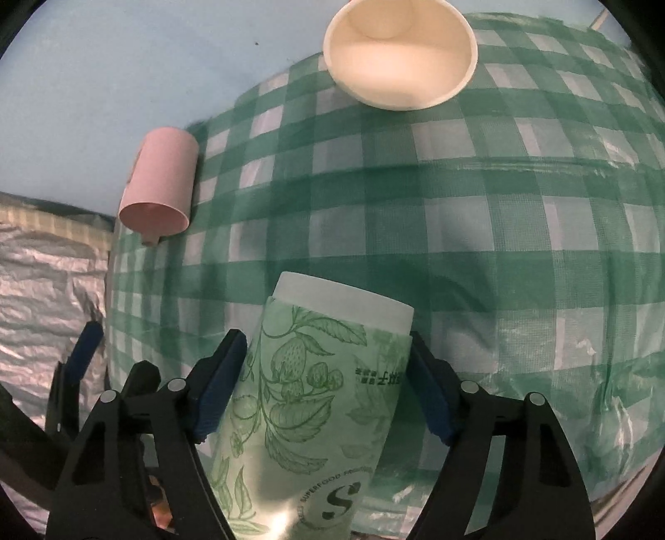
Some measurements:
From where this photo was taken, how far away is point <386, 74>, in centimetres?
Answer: The camera sees point <386, 74> at a depth of 13.4 centimetres.
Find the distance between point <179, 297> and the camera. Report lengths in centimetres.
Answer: In this image, the depth of point <179, 297> is roughly 21.3 centimetres.
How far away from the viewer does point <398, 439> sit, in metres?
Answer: In camera coordinates, point <398, 439> has a depth of 0.112 metres.
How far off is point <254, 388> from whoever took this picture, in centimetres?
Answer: In camera coordinates, point <254, 388> has a depth of 8.3 centimetres.
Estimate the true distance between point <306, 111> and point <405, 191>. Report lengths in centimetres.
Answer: The actual distance between point <306, 111> and point <405, 191> is close to 11.2 centimetres.
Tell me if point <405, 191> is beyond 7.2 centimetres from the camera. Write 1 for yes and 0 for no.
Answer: 1
